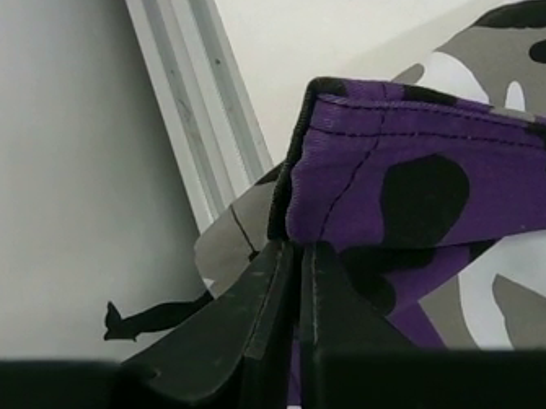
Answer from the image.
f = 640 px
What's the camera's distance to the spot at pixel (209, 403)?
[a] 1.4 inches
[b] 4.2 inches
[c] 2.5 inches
c
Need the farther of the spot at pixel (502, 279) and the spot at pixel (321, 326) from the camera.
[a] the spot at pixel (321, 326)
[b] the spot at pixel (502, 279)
b
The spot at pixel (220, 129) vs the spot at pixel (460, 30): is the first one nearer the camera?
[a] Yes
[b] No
b
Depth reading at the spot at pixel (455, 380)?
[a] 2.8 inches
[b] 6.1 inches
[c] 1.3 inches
c
